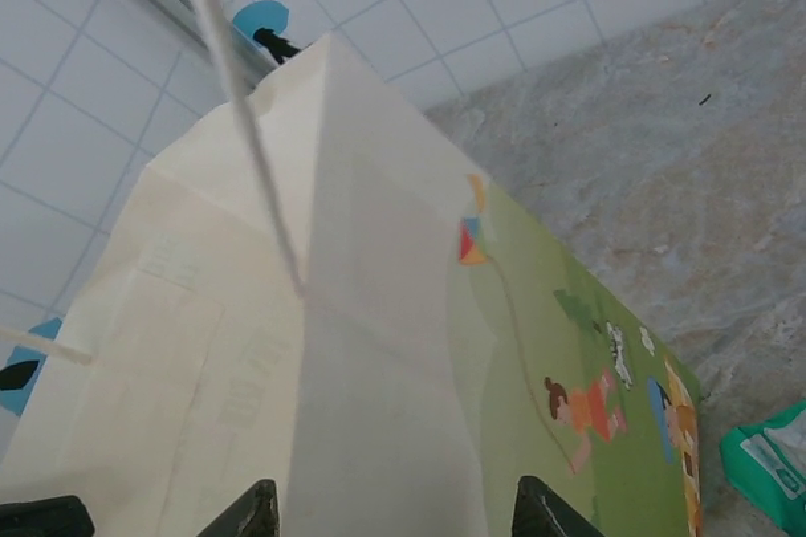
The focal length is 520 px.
How far laterally do the gripper fingers have to travel to be aligned with the teal packet at (768, 463)?
Roughly 16.7 centimeters right for the teal packet at (768, 463).

What's the depth of the teal packet at (768, 463) in this frame?
About 22.8 centimeters.

